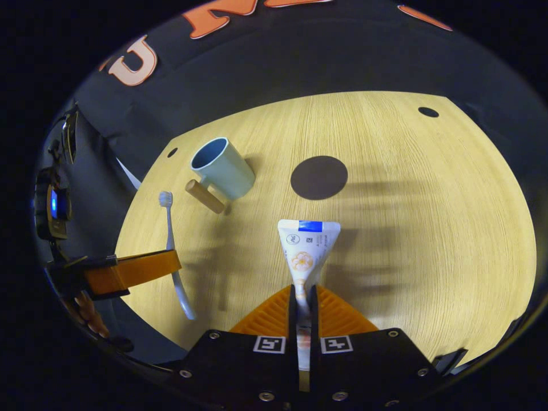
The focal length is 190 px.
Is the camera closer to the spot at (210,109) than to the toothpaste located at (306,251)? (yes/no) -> no
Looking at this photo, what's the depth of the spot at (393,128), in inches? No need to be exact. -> 10 inches
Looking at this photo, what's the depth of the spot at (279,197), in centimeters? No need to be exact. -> 27 centimeters
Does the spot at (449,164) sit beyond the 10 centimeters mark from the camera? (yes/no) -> yes
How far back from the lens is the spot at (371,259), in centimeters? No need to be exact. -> 17 centimeters
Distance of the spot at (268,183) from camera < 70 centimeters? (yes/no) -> yes
